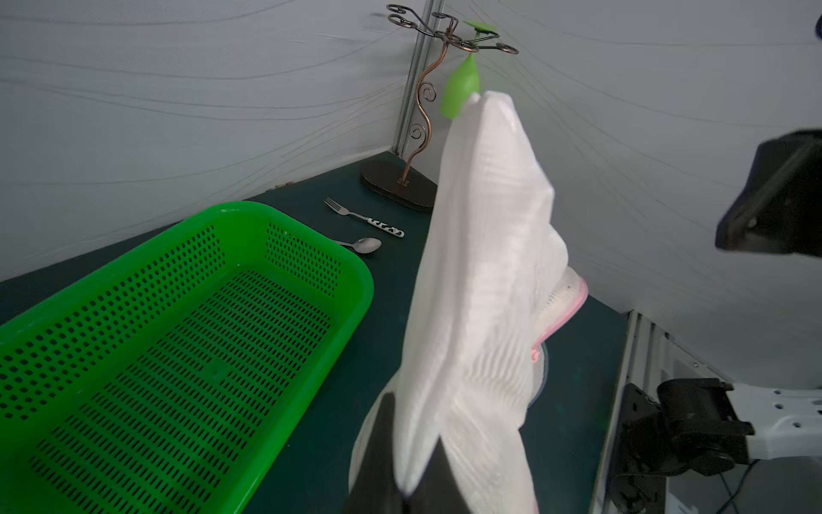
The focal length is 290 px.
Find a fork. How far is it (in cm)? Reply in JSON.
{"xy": [332, 204], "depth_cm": 62.3}
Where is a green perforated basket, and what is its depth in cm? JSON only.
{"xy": [164, 370], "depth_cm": 34.3}
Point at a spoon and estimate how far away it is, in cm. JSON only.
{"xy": [366, 245], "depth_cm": 55.3}
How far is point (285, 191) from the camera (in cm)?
62.0
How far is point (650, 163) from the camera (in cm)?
54.0
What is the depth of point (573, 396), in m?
0.470
